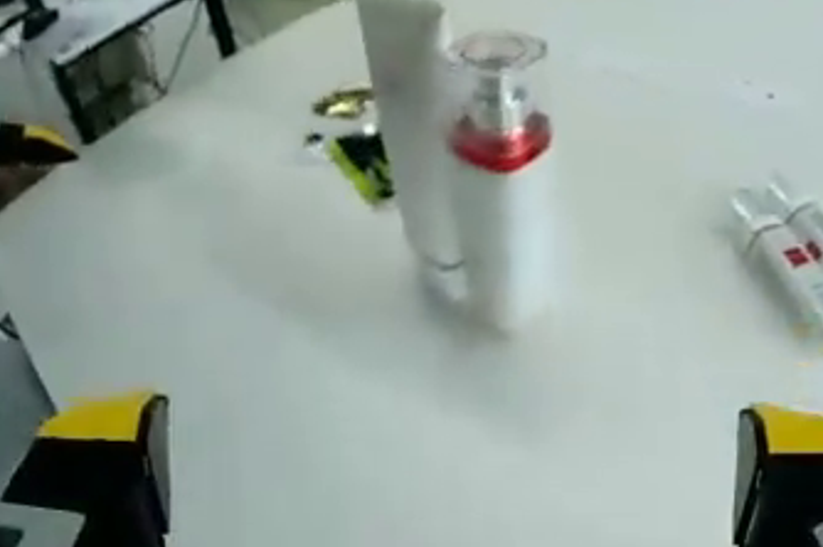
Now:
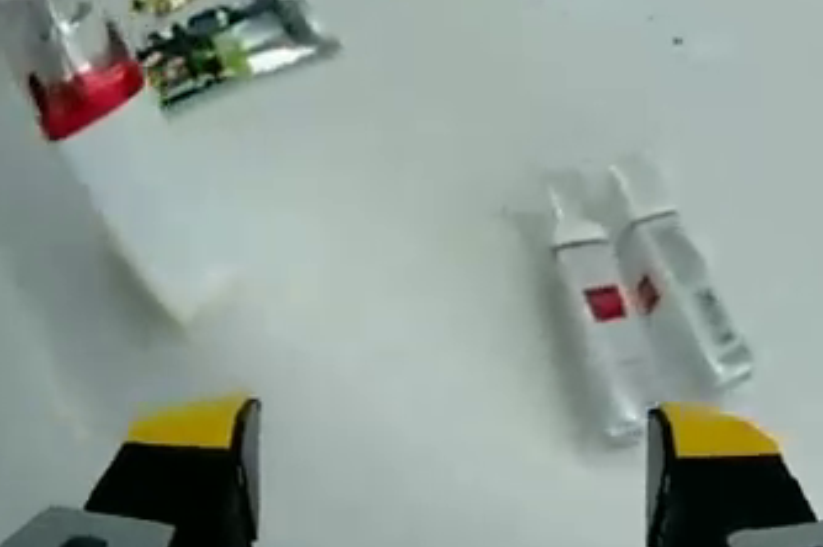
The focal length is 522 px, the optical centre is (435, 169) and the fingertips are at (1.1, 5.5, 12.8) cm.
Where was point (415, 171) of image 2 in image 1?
[634, 208]
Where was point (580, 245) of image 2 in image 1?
[769, 228]
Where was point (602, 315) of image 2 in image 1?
[796, 264]
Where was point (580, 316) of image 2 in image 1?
[783, 268]
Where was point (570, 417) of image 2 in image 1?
[792, 333]
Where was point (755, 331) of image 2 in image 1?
out of view
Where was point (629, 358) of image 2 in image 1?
[817, 284]
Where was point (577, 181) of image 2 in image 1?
[748, 194]
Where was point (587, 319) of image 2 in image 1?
[788, 267]
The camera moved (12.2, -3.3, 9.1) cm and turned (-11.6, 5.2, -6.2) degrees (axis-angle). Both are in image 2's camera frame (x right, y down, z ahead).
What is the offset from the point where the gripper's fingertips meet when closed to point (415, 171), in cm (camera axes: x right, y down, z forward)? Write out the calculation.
Match in image 1: (634, 208)
Lens distortion: too large to triangulate
Estimated depth ≈ 27.5 cm
Right of the camera = (x - centre x) × depth / focal length = (415 - 435) × 27.5 / 522 = -1.1 cm
Down from the camera = (y - centre y) × depth / focal length = (171 - 169) × 27.5 / 522 = 0.1 cm
Offset = (right, down, depth) - fingertips = (-1.1, 0.1, 27.5) - (1.1, 5.5, 12.8) = (-2.2, -5.4, 14.7) cm
Between the fingers? no
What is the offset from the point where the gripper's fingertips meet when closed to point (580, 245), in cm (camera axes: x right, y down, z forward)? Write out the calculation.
Match in image 1: (769, 228)
Lens distortion: too large to triangulate
Estimated depth ≈ 21.0 cm
Right of the camera ≈ 6.0 cm
Down from the camera ≈ 3.1 cm
Offset = (right, down, depth) - fingertips = (6.0, 3.1, 21.0) - (1.1, 5.5, 12.8) = (4.9, -2.4, 8.2) cm
Between the fingers? no
